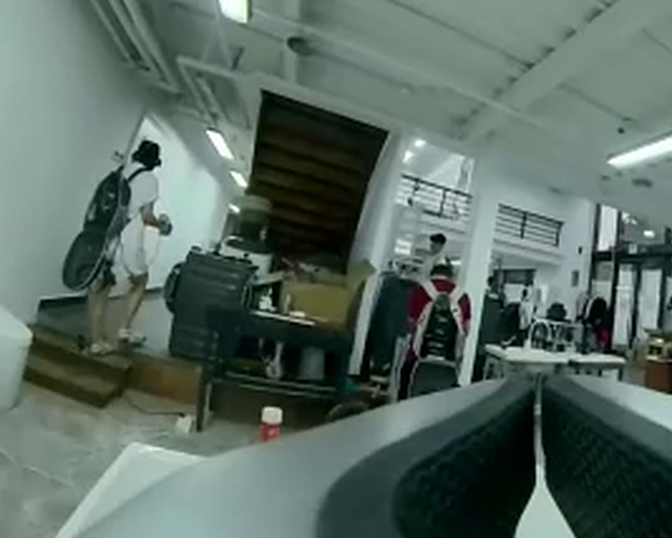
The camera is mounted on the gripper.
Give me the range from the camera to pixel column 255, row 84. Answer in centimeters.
roughly 331.1 cm
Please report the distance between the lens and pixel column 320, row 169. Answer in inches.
roughly 168.6 in
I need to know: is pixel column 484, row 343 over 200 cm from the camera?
yes
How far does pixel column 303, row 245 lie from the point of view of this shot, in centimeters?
roughly 481.2 cm
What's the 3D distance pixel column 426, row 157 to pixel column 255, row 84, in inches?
roughly 80.2 in
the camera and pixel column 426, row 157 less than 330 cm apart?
no
